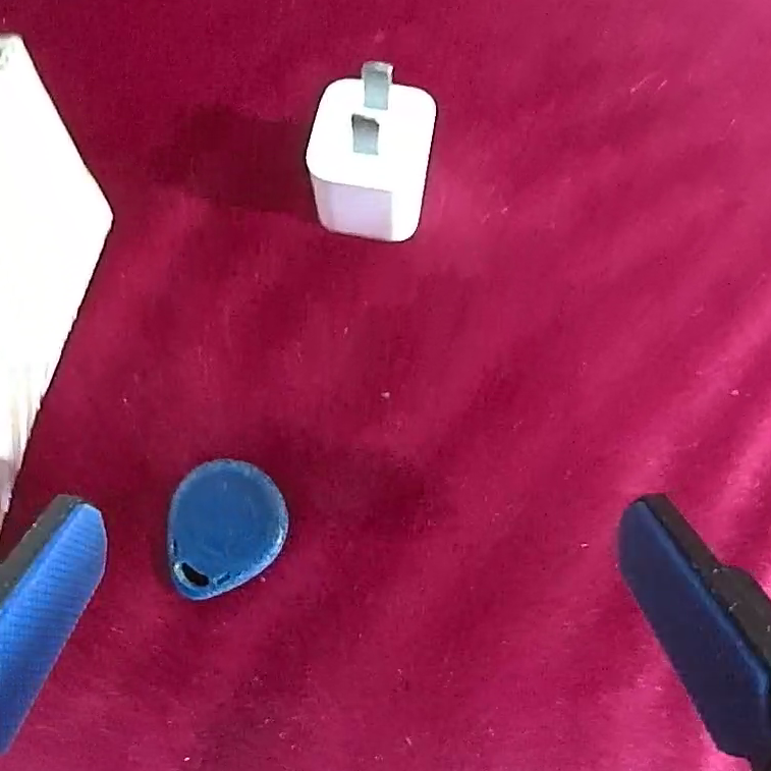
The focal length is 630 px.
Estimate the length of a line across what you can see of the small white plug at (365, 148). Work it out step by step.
True span ≈ 2.7 cm
Edge pixels: (310, 140), (428, 159)
Span in pixels = √((428 - 310)² + (159 - 140)²) = 120 px
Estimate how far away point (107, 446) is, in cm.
13.8
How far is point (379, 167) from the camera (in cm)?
13.3
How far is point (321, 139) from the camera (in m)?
0.137
